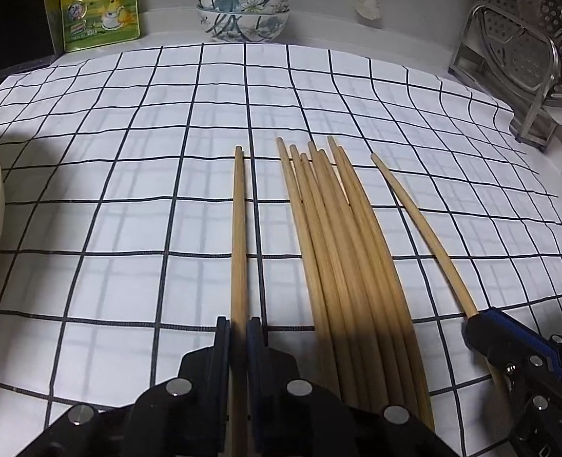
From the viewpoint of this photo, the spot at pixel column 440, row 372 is 13 cm away.
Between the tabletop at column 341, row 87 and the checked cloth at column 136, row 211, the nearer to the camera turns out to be the checked cloth.
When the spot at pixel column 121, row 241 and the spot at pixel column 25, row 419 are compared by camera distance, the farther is the spot at pixel column 121, row 241.
